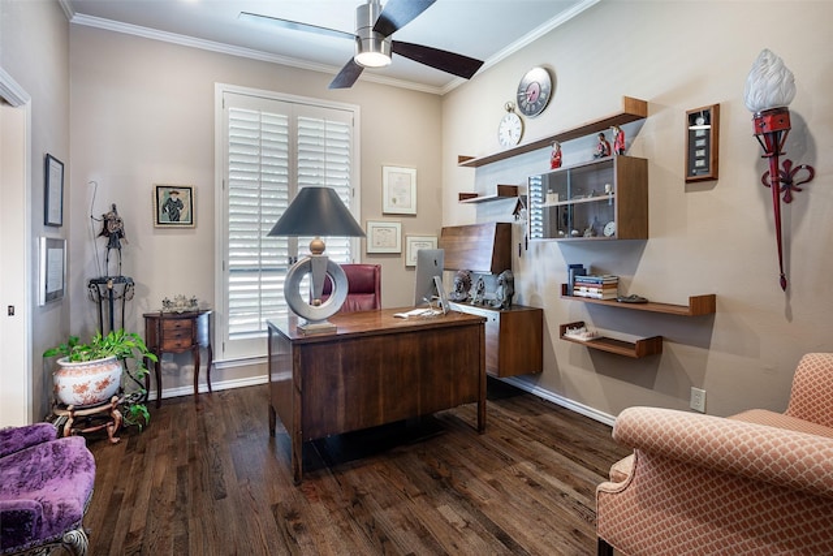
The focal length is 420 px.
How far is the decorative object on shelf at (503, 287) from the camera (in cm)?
372.1
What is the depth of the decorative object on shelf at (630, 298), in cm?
280.7
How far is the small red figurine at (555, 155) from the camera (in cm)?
329.3
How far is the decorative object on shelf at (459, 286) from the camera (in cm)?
433.2
